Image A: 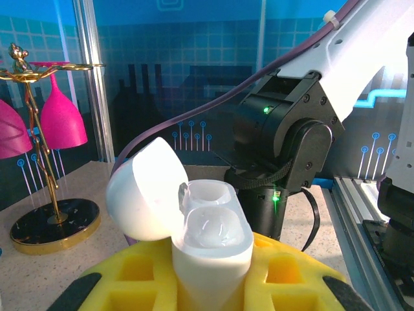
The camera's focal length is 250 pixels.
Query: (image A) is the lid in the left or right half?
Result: left
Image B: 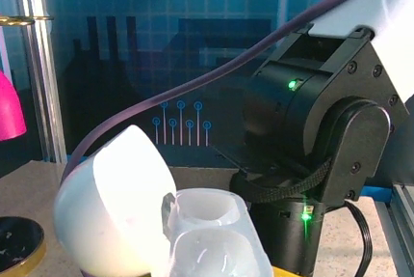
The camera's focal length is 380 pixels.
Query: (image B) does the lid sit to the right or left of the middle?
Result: left
